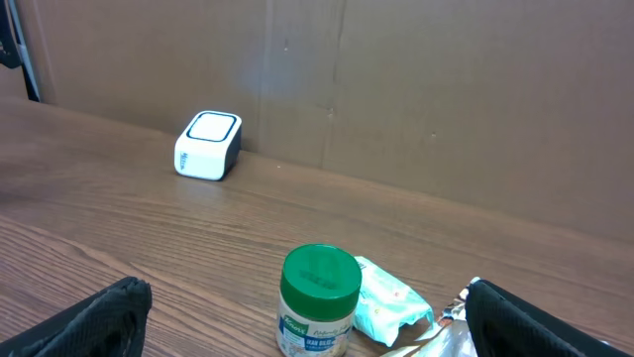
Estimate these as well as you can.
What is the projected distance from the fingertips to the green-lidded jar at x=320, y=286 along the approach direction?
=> 11.5 cm forward.
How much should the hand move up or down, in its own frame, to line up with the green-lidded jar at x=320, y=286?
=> 10.5 cm down.
